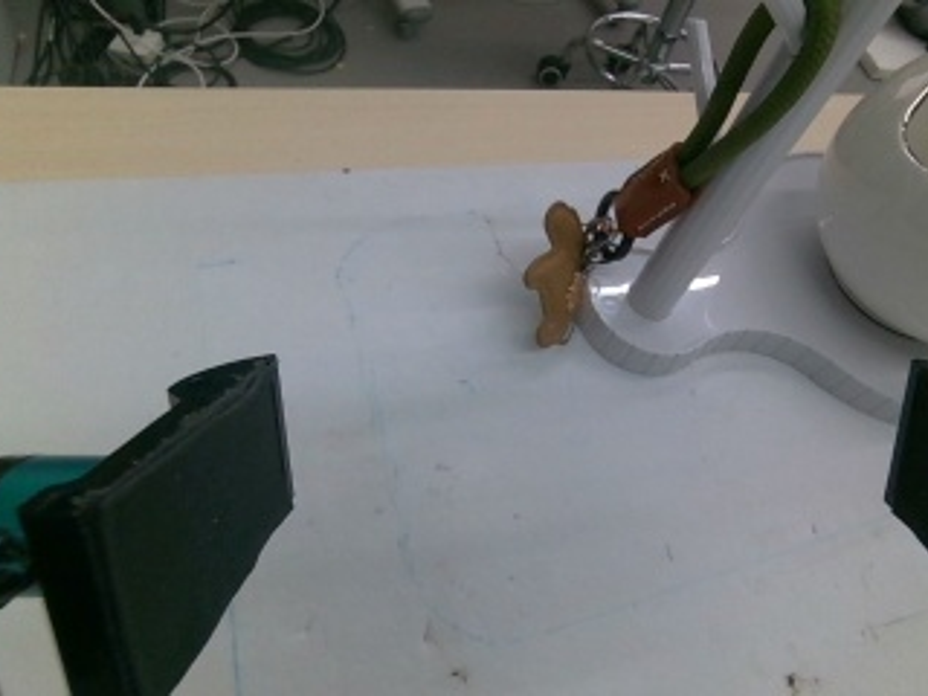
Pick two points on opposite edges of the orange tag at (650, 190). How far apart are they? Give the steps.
Actual size ≈ 1.9 cm
Edge pixels: (638, 173), (670, 218)
Size in pixels = √((670 - 638)² + (218 - 173)²) = 55 px
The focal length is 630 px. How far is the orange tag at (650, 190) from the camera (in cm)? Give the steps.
Depth = focal length × actual size / size in pixels = 630 × 1.9 / 55 = 21.8 cm
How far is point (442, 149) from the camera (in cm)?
33.6
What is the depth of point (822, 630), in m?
0.226
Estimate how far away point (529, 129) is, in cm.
36.1
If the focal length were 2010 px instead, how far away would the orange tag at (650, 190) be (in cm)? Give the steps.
Depth = focal length × actual size / size in pixels = 2010 × 1.9 / 55 = 69.4 cm
